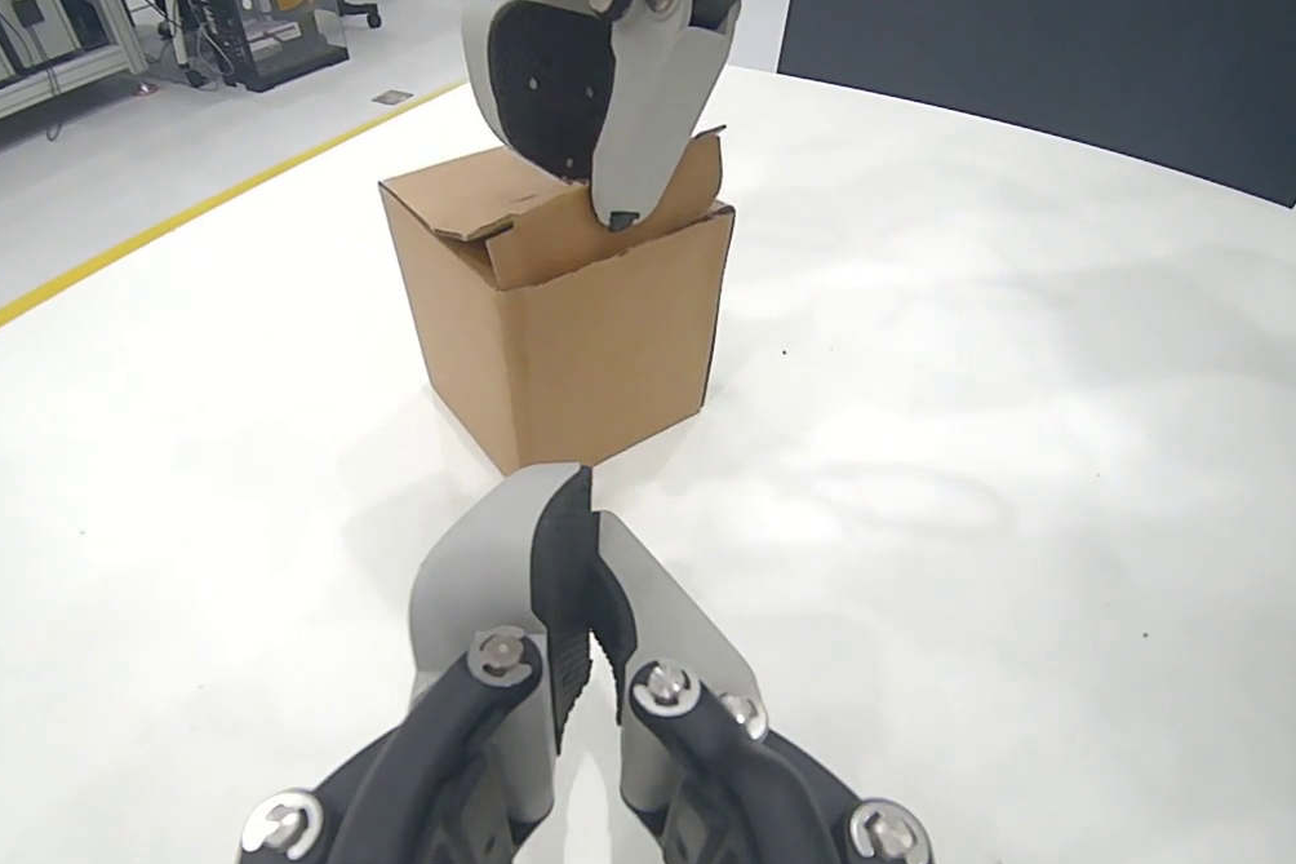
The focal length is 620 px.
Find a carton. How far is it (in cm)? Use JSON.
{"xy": [566, 350], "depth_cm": 18.7}
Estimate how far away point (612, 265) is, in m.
0.176
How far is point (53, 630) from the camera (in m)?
0.195
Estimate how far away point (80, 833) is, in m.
0.156
